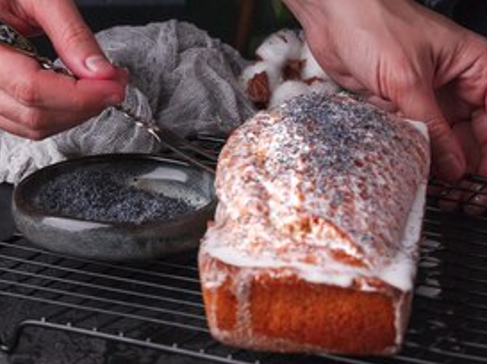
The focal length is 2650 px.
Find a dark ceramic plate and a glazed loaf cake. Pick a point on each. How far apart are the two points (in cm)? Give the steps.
Dark ceramic plate: at (115, 207), depth ≈ 145.8 cm
Glazed loaf cake: at (316, 229), depth ≈ 132.5 cm
Offset in the image plane ≈ 11.0 cm
Depth offset = 145.8 − 132.5 = 13.3 cm
Straight-line distance = √(offset in the image plane² + depth offset²) = √(11.0² + 13.3²) = 17.3 cm
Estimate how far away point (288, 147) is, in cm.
138.9
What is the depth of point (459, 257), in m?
1.457
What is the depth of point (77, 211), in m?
1.451
